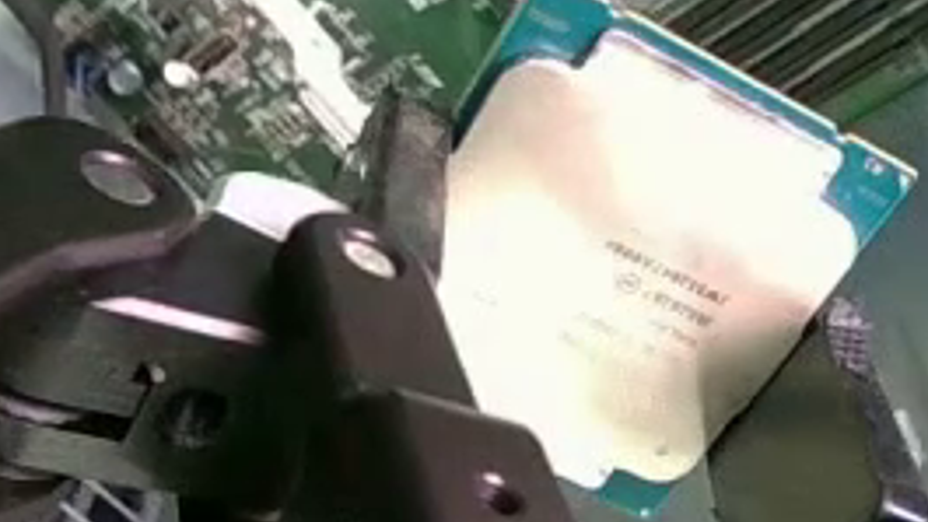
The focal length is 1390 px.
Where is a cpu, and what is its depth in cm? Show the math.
Location: (660, 264)
Edges: (446, 158), (784, 349)
Size in pixels = sqrt((784 - 446)**2 + (349 - 158)**2) = 388 px
True size ~ 4.3 cm
Depth = focal length * true size / size in pixels = 1390 * 4.3 / 388 = 15.4 cm
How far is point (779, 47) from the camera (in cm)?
31.8
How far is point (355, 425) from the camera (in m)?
0.091
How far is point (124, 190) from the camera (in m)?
0.104
